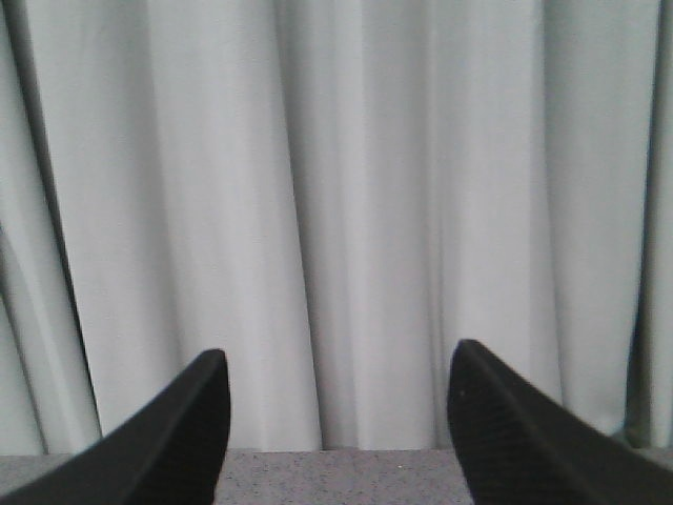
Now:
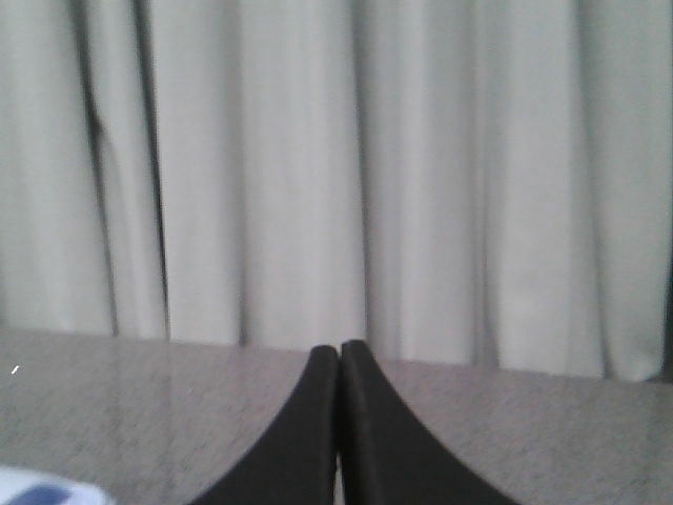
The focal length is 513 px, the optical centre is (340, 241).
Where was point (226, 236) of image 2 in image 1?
[152, 342]
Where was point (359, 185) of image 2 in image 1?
[295, 276]
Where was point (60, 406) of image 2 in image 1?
out of view
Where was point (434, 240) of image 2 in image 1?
[383, 328]
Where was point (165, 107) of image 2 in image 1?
[57, 214]
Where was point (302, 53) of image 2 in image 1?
[212, 137]
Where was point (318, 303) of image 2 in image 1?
[263, 403]
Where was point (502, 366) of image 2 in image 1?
hidden
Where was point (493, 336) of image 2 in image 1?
hidden
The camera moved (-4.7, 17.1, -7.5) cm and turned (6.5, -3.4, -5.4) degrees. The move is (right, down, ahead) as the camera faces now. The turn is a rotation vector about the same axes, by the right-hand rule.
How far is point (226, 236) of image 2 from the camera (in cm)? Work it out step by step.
Same point in image 1: (152, 342)
Lens distortion: small
Corrected for the turn = (152, 342) rotated by (-6.5, 3.4, 5.4) degrees = (170, 384)
Shift in y = 384 - 236 = 148 px
Pixels from centre = 384 - 241 = 143 px
Depth = (focal length * move down - pixels from centre * move ahead) / shift = (513 * 17.1 - 143 * (-7.5)) / 148 = (8772.3 - (-1072.5)) / 148 = 9844.8 / 148 = 66.5 cm
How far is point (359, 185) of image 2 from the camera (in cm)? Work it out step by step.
Same point in image 1: (295, 276)
Lens distortion: small
Corrected for the turn = (295, 276) rotated by (-6.5, 3.4, 5.4) degrees = (319, 332)
Shift in y = 332 - 185 = 147 px
Pixels from centre = 332 - 241 = 91 px
Depth = (focal length * move down - pixels from centre * move ahead) / shift = (513 * 17.1 - 91 * (-7.5)) / 147 = (8772.3 - (-682.5)) / 147 = 9454.8 / 147 = 64.3 cm
